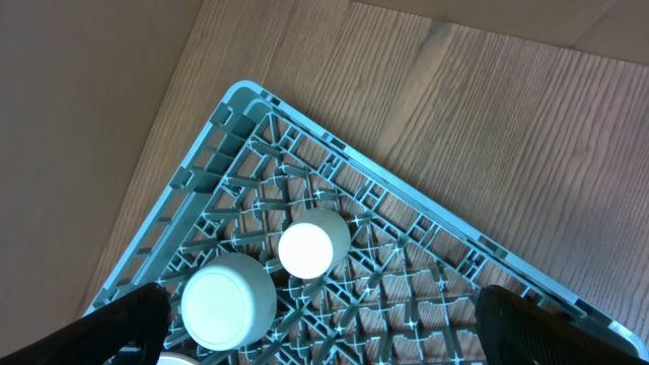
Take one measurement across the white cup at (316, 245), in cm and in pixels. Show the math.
Actual size ≈ 5.9 cm
Opposite edges: (293, 223), (335, 264)
Size in the image = √((335 - 293)² + (264 - 223)²) = 59 px
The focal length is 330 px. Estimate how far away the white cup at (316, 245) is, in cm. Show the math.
Distance = focal length · actual size / size in the image = 330 · 5.9 / 59 = 33.0 cm
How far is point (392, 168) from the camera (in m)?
0.443
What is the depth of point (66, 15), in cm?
38.6
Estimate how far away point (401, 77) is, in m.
0.453
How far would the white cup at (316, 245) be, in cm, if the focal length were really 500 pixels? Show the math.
Distance = focal length · actual size / size in the image = 500 · 5.9 / 59 = 50.0 cm
